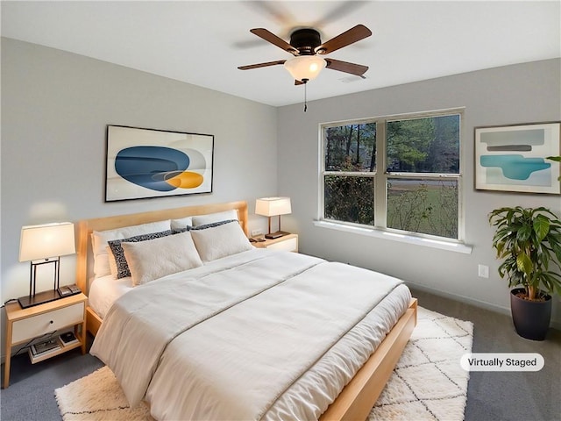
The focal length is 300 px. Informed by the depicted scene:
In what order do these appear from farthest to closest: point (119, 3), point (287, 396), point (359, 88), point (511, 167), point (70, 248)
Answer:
point (359, 88)
point (511, 167)
point (70, 248)
point (119, 3)
point (287, 396)

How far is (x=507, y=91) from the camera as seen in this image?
2.86 m

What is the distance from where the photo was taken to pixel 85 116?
107 inches

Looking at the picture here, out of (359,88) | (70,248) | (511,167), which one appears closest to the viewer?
(70,248)

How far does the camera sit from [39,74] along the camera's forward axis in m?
2.43

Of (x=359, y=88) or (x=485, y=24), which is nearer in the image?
(x=485, y=24)

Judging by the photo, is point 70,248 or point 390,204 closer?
point 70,248

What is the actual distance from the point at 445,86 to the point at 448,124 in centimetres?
40

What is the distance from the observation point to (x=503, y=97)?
113 inches

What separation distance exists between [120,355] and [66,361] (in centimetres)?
87

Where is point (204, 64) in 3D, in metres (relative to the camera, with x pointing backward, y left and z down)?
(-2.87, 0.74, -1.42)

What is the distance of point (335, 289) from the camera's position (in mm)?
2320

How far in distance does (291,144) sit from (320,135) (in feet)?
1.63

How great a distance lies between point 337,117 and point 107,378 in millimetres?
3804

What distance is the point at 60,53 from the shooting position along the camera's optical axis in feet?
8.30

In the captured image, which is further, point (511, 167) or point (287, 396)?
point (511, 167)

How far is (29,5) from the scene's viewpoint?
187 cm

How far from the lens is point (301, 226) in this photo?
185 inches

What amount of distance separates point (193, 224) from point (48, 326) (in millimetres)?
1584

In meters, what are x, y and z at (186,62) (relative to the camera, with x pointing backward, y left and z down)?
(-2.82, 0.90, -1.41)

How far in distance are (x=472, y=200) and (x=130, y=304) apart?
3.36 metres

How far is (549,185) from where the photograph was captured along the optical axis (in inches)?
106

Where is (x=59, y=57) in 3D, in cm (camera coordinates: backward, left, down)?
(-252, 189, -130)
